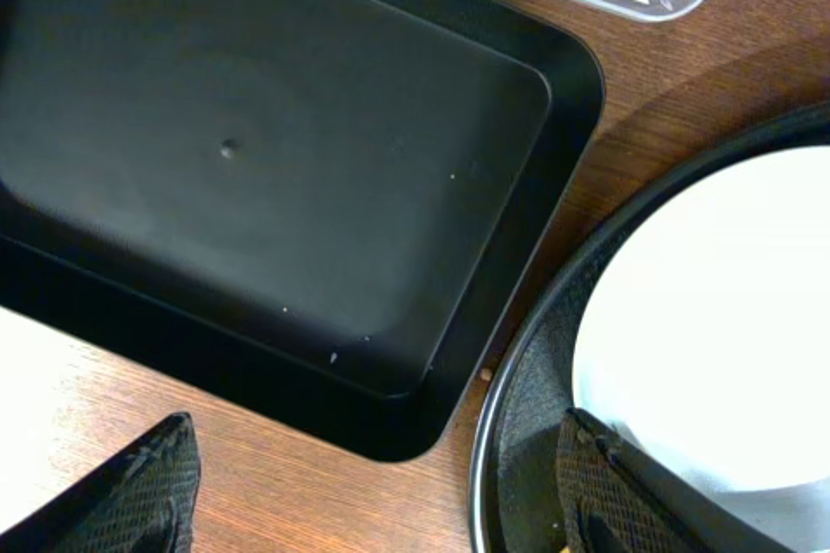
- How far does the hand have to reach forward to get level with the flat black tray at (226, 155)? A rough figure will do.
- Ignoring sideways offset, the flat black tray at (226, 155) is ahead of the fingertips along the gripper's axis by 177 mm.
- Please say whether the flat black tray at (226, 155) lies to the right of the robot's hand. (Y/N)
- N.
